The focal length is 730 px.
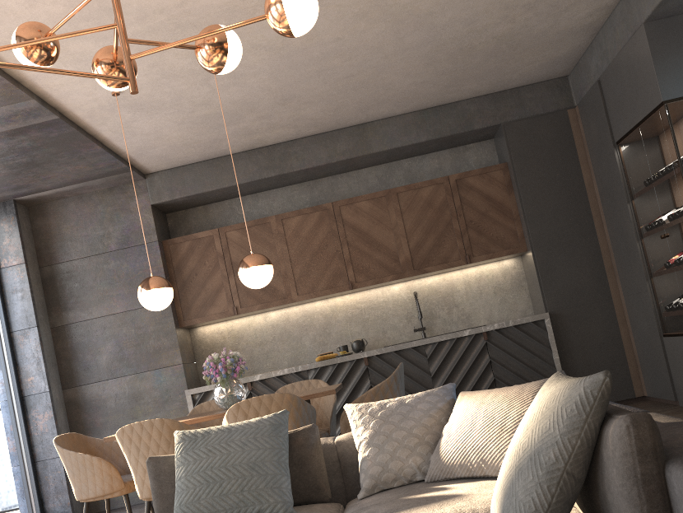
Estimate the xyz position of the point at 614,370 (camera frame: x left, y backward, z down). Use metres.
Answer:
(-2.46, -6.53, 1.03)

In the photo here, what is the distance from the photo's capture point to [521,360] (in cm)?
653

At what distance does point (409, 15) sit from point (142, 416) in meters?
4.26

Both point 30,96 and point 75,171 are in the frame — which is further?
point 75,171

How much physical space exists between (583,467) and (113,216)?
601cm

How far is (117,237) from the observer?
696 centimetres

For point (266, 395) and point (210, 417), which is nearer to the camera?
point (266, 395)

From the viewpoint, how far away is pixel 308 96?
19.6 feet

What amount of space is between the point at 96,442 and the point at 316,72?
312 cm

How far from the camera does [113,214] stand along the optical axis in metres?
6.99

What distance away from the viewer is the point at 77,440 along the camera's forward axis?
193 inches

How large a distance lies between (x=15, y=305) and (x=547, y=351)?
486cm

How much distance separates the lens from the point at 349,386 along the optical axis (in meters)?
6.58

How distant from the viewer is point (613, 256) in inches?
260

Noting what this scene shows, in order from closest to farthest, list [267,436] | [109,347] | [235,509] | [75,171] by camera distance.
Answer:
[235,509], [267,436], [75,171], [109,347]

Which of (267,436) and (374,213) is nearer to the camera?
(267,436)

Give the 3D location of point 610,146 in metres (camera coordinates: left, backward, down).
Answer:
(-2.23, -6.15, -0.90)

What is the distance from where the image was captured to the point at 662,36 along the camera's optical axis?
16.9ft

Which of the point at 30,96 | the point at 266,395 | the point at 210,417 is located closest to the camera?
the point at 266,395

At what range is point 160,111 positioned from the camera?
5.60 meters

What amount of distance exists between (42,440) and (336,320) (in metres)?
2.96

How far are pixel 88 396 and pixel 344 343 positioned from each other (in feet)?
8.24

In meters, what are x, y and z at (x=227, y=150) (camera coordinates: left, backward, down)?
(1.07, -6.86, -0.99)
